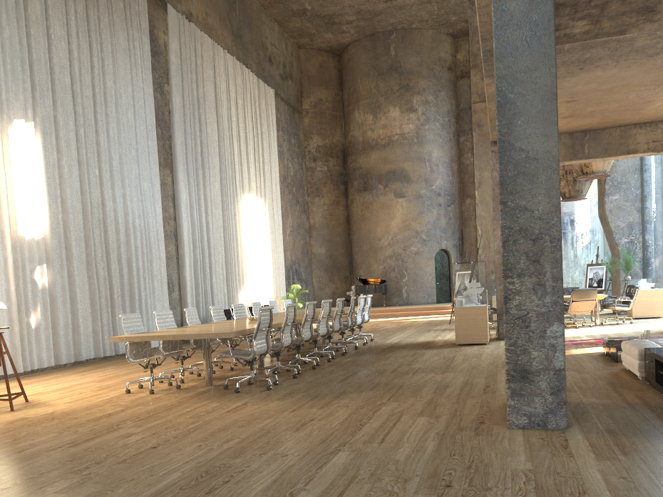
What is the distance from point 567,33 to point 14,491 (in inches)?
221

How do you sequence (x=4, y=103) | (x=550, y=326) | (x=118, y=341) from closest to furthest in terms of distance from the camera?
(x=550, y=326), (x=118, y=341), (x=4, y=103)

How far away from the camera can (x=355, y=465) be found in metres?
4.04

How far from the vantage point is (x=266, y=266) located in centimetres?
2195

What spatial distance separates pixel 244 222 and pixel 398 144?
355 inches

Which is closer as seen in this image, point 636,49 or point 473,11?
point 636,49

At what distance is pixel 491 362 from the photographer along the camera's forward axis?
893cm

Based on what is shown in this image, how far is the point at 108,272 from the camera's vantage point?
520 inches

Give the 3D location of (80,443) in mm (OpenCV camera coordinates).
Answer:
(-2136, 1648, 5131)

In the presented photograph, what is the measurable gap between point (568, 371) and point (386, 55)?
21513 mm

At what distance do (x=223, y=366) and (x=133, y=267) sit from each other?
15.2 ft

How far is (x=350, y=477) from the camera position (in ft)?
12.4

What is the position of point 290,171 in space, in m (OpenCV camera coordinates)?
(-1.65, -3.05, 25.88)

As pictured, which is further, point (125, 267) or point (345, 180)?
point (345, 180)

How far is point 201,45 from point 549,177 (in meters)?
15.6

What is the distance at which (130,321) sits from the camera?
26.7ft

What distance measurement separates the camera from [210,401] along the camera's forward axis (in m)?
6.94

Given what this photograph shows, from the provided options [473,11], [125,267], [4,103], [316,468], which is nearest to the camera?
[316,468]

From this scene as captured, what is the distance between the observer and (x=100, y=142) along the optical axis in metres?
13.4

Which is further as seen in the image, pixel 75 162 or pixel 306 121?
pixel 306 121

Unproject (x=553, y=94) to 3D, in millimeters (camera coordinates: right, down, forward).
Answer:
(1658, -1135, 4897)

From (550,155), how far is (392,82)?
74.9 feet

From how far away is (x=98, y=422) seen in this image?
238 inches
